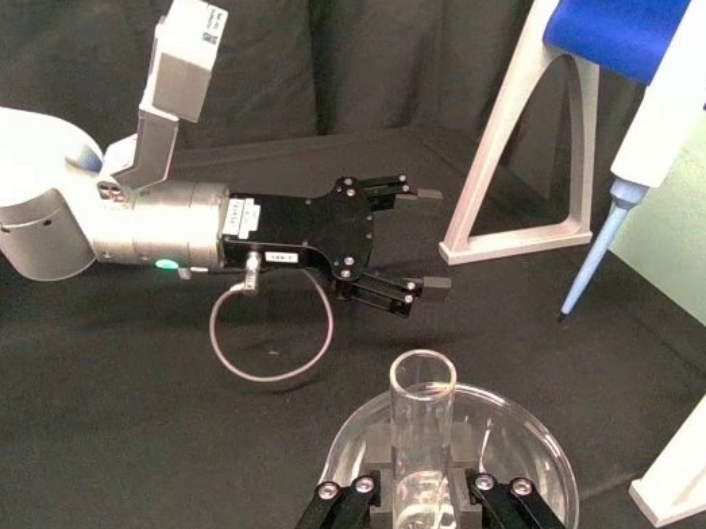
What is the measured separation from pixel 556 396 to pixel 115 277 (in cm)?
40.0

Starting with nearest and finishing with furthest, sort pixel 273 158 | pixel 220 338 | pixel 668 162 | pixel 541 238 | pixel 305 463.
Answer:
pixel 668 162 → pixel 305 463 → pixel 220 338 → pixel 541 238 → pixel 273 158

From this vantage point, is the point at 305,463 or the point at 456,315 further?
the point at 456,315

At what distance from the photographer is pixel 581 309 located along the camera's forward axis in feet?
1.528

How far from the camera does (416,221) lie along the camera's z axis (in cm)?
58.8

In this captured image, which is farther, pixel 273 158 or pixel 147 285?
pixel 273 158

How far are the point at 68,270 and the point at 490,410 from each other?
0.289 metres

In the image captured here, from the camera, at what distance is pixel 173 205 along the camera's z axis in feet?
1.101

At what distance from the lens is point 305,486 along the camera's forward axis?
32.6 centimetres

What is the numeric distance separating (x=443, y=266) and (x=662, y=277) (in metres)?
0.525

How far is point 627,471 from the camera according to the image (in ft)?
1.100

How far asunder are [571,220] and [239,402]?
1.266ft

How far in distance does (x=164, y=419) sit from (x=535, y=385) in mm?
271

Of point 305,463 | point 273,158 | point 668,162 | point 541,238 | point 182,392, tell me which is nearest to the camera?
point 668,162

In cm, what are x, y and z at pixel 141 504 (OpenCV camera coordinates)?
(-12.6, 14.3, 31.9)

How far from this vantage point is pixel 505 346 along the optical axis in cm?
43.1

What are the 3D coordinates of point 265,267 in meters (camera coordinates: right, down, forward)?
(-0.058, 0.002, 0.357)

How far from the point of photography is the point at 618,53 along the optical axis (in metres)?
0.346

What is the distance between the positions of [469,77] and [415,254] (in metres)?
0.377

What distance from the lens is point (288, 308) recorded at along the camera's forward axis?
463 millimetres

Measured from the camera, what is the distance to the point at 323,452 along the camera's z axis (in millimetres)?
347

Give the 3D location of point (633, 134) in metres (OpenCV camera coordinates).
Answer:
(0.158, -0.073, 0.292)

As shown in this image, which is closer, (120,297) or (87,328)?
(87,328)
